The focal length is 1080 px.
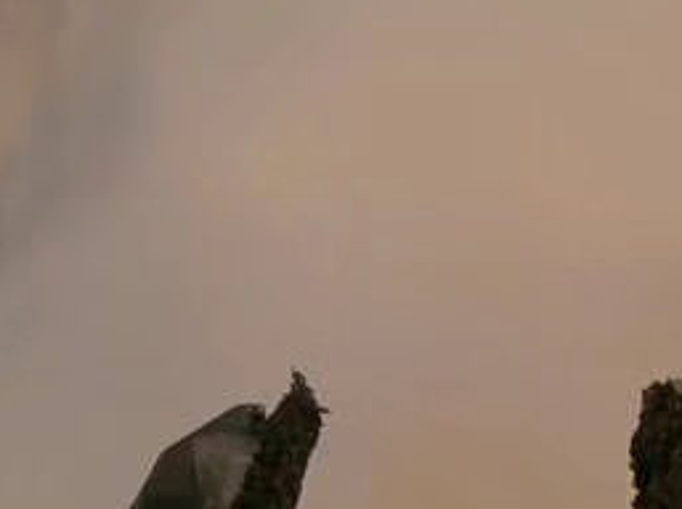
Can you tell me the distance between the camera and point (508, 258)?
20.3 cm

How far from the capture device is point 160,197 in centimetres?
23.8

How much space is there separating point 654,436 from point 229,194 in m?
0.136

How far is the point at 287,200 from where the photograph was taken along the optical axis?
8.87 inches

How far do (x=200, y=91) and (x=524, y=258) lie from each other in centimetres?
9.7

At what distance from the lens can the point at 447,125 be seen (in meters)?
0.230

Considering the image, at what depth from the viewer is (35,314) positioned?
235 mm

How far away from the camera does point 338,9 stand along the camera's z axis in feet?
0.878

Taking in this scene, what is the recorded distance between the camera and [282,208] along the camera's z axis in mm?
225

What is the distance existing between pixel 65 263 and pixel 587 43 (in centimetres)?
12.7

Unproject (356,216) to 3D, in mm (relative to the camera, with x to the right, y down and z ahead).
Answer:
(3, -8, 218)

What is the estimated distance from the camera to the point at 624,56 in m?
0.236

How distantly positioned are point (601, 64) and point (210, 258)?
95 millimetres

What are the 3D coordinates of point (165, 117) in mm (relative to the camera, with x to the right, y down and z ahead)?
(-41, -32, 256)

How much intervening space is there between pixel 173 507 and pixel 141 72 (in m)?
0.205

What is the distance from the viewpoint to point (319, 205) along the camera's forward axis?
0.223 m

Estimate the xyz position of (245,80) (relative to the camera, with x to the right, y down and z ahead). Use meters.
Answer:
(-0.023, -0.041, 0.257)
